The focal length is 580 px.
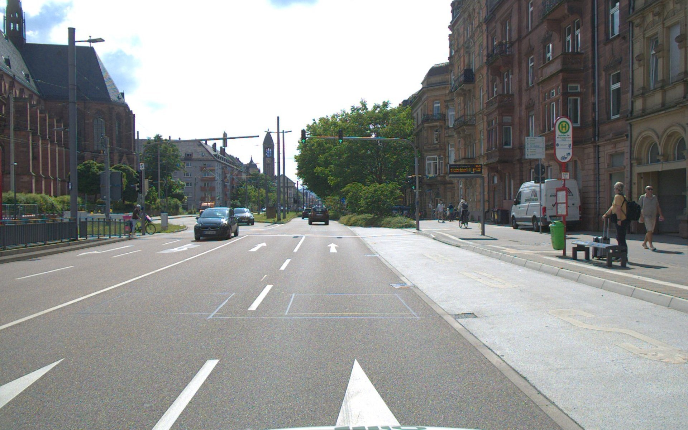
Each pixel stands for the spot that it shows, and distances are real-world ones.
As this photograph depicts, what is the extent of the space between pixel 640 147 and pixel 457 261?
44.6ft

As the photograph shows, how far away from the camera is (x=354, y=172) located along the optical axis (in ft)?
244

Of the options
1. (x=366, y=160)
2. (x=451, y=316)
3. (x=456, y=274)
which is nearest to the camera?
(x=451, y=316)

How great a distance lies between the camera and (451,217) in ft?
170

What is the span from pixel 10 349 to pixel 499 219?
38.6m

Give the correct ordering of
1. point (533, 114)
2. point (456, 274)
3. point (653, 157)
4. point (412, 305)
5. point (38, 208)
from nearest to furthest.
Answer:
point (412, 305)
point (456, 274)
point (653, 157)
point (533, 114)
point (38, 208)

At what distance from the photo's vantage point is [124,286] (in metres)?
11.4

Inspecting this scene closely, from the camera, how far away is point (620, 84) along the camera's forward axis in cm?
2680

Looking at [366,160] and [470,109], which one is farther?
[366,160]

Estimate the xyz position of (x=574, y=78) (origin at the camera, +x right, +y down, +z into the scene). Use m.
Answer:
(11.48, -6.48, 29.51)

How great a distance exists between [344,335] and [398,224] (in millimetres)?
32492

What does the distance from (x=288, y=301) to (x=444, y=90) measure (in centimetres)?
6684

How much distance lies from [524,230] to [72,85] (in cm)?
2282

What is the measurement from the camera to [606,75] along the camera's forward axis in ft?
91.2

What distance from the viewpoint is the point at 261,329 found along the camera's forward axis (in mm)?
7383

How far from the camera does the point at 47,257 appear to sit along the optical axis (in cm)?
2079

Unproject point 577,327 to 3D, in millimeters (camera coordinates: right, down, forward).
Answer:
(2808, 1362, 7137)

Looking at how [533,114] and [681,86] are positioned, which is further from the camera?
[533,114]

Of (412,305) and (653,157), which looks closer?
(412,305)

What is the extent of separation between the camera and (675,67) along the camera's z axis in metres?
22.8

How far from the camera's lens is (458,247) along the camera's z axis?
816 inches

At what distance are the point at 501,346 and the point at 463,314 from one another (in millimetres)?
2010

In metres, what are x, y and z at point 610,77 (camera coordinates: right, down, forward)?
(12.46, -6.12, 27.65)
